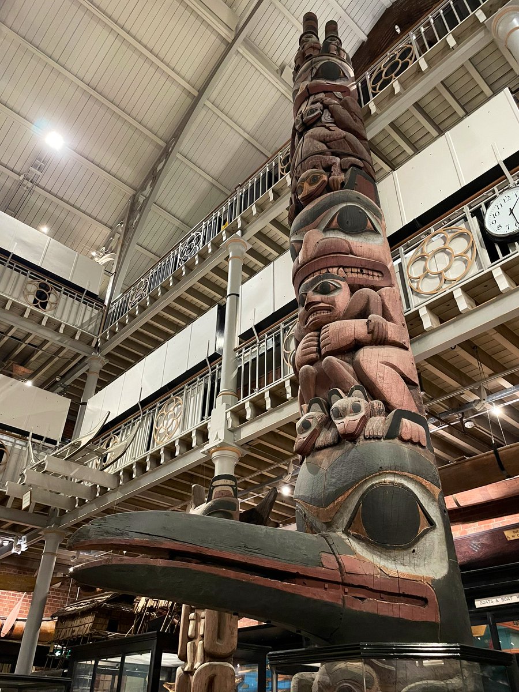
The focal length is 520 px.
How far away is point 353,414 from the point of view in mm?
2480

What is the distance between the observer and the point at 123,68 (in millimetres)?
14164

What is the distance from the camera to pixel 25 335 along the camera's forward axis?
14742 mm

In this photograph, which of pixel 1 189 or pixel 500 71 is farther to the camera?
pixel 1 189

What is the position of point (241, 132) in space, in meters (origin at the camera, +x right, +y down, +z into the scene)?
(-0.52, -6.12, 15.06)

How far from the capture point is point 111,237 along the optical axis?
55.1 ft

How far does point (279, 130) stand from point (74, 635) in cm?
1383

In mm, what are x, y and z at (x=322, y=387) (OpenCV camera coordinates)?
(358, 239, 2998)

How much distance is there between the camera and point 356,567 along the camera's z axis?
1973 millimetres

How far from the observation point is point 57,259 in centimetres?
1446

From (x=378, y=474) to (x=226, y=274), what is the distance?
34.4ft

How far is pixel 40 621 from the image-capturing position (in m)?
9.63

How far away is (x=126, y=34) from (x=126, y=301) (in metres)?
6.88

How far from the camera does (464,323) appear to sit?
5.24 meters

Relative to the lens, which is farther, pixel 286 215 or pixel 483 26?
pixel 286 215

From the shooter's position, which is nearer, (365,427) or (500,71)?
(365,427)

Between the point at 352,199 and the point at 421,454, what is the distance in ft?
6.63

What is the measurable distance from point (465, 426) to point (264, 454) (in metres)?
2.99

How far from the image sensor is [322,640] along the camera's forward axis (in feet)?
6.37

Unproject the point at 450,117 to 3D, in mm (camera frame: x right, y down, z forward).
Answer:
(3539, -4222, 9703)

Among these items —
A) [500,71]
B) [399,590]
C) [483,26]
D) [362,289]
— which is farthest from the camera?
[500,71]

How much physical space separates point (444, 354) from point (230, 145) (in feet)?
35.9

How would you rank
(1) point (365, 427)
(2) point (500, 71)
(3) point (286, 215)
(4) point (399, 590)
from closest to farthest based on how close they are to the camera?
(4) point (399, 590) → (1) point (365, 427) → (2) point (500, 71) → (3) point (286, 215)
